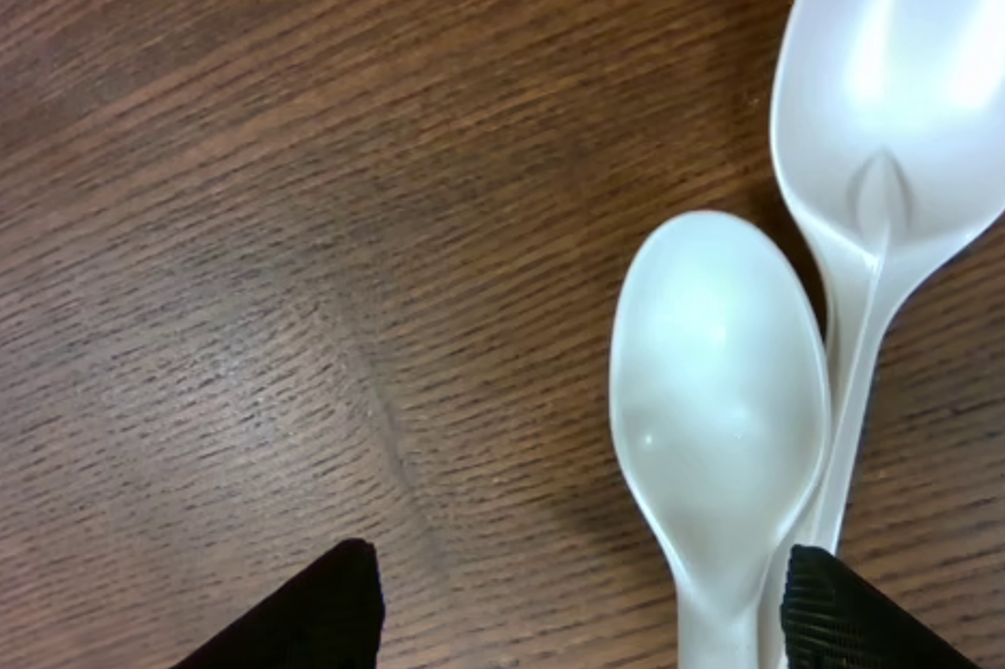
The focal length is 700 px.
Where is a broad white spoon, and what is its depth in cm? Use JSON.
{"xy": [719, 364], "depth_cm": 10.5}
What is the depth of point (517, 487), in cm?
12.1
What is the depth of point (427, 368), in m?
0.121
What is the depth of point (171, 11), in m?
0.120
